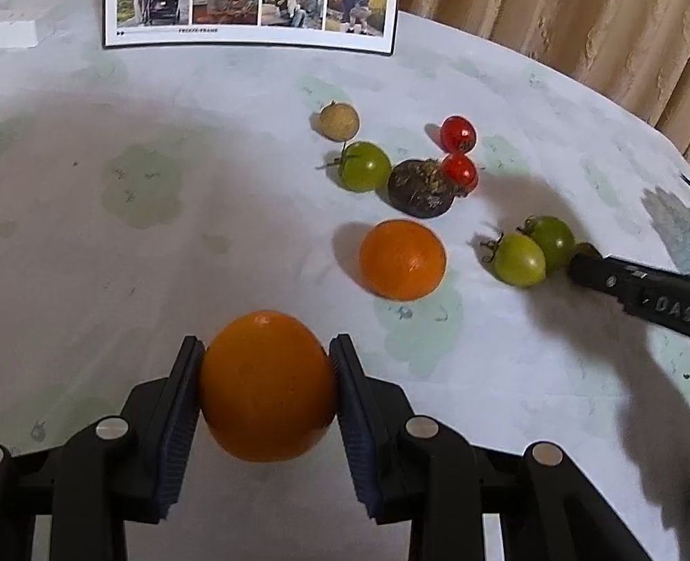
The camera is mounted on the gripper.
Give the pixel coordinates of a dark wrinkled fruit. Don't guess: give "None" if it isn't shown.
column 423, row 189
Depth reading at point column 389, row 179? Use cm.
approx. 24.3 cm
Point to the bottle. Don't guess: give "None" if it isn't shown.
None
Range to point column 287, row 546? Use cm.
approx. 12.3 cm
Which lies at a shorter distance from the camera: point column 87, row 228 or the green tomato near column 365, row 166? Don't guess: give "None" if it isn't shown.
point column 87, row 228
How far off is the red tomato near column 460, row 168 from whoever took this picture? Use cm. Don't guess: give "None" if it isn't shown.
approx. 25.8 cm
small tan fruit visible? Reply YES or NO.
YES
